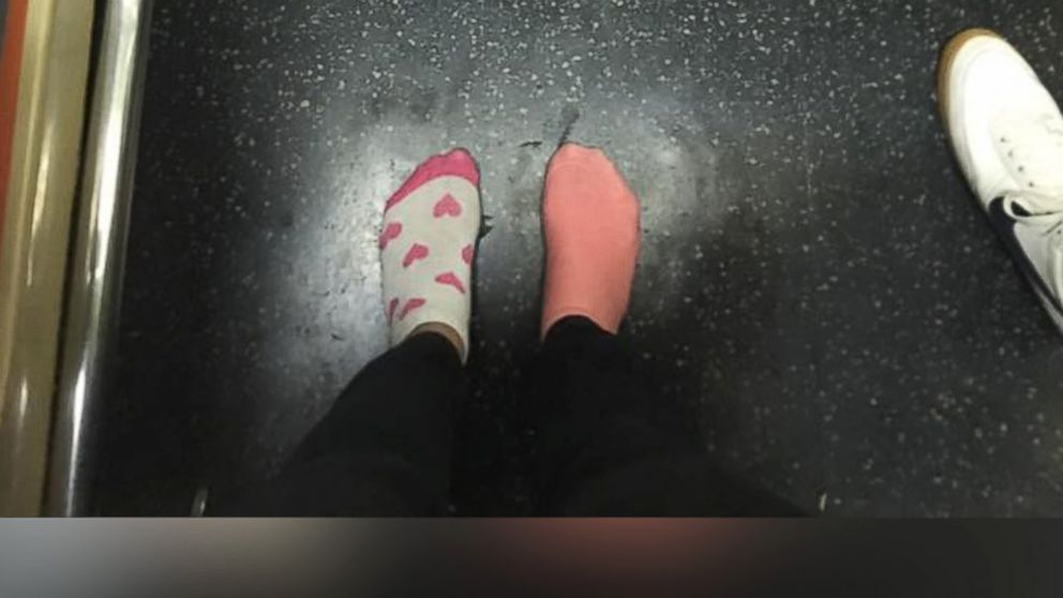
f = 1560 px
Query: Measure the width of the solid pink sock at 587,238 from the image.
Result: 0.09 metres.
